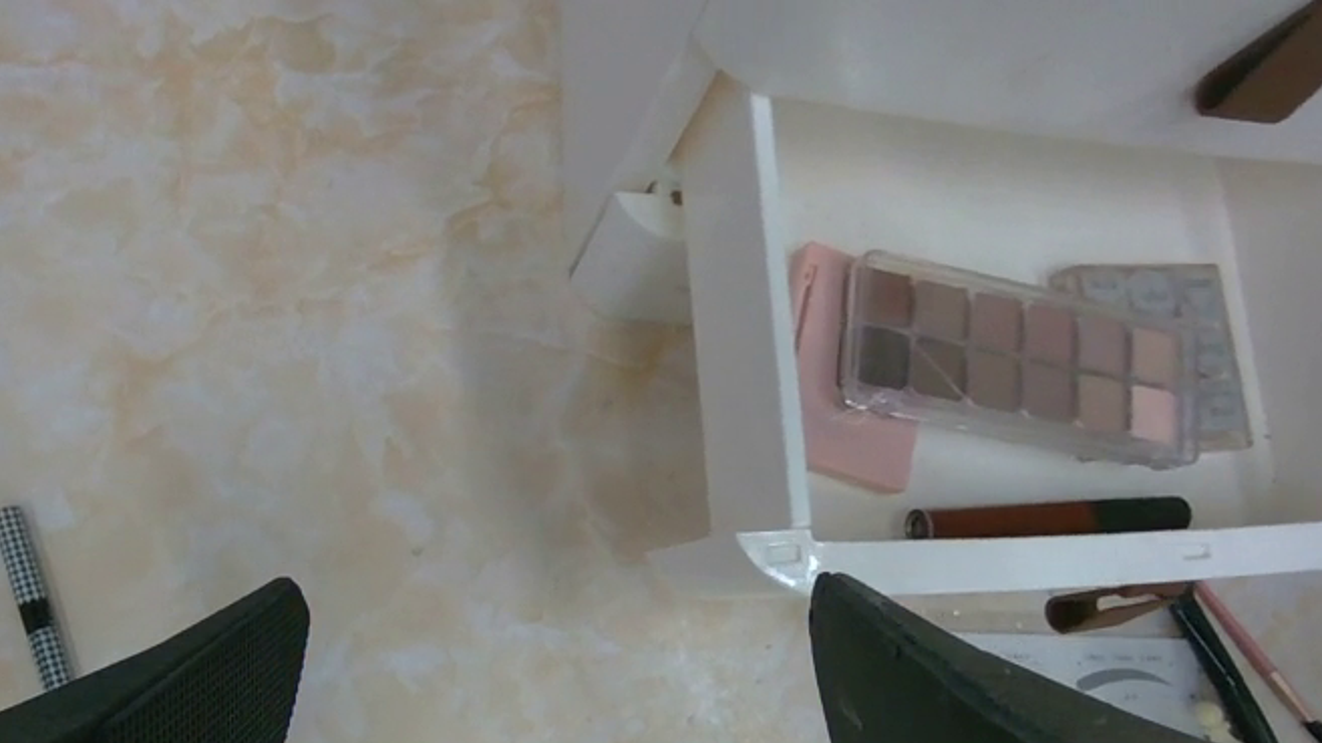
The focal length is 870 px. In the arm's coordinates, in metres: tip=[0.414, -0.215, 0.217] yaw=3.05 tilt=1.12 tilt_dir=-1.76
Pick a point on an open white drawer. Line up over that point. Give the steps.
Open white drawer: at (737, 383)
Where the gripper would land: (455, 654)
Error right in the image ≈ 0.068 m
Error up in the image ≈ 0.071 m
Image right, in the arm's axes = (cos(yaw), sin(yaw)) = (cos(3.05), sin(3.05)) = (-0.996, 0.091)
Image up, in the arm's axes = (-sin(yaw), cos(yaw)) = (-0.091, -0.996)
Move = error right × image right + error up × image up = 0.068 × (-0.996, 0.091) + 0.071 × (-0.091, -0.996) = (-0.074, -0.065) m
New position = tip + move = (0.414, -0.215) + (-0.074, -0.065) = (0.340, -0.280) m
Distance to move = √((-0.074)² + (-0.065)²) = 0.098 m
Lined up already (within 0.02 m)? 0.098 ≥ 0.02, so no
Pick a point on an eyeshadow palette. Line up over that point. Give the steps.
Eyeshadow palette: at (1009, 343)
Where the gripper would land: (455, 654)
Error right in the image ≈ 0.173 m
Error up in the image ≈ 0.099 m
Image right, in the arm's axes = (cos(yaw), sin(yaw)) = (cos(3.05), sin(3.05)) = (-0.996, 0.091)
Image up, in the arm's axes = (-sin(yaw), cos(yaw)) = (-0.091, -0.996)
Move = error right × image right + error up × image up = 0.173 × (-0.996, 0.091) + 0.099 × (-0.091, -0.996) = (-0.181, -0.083) m
New position = tip + move = (0.414, -0.215) + (-0.181, -0.083) = (0.233, -0.298) m
Distance to move = √((-0.181)² + (-0.083)²) = 0.199 m
Lined up already (within 0.02 m)? 0.199 ≥ 0.02, so no
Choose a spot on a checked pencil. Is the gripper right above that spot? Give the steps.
Checked pencil: at (33, 595)
Where the gripper would land: (455, 654)
Error right in the image ≈ -0.150 m
Error up in the image ≈ 0.017 m
Image right, in the arm's axes = (cos(yaw), sin(yaw)) = (cos(3.05), sin(3.05)) = (-0.996, 0.091)
Image up, in the arm's axes = (-sin(yaw), cos(yaw)) = (-0.091, -0.996)
Move = error right × image right + error up × image up = -0.150 × (-0.996, 0.091) + 0.017 × (-0.091, -0.996) = (0.148, -0.031) m
New position = tip + move = (0.414, -0.215) + (0.148, -0.031) = (0.562, -0.246) m
Distance to move = √(0.148² + (-0.031)²) = 0.151 m
Lined up (within 0.02 m)? 0.151 ≥ 0.02, so no
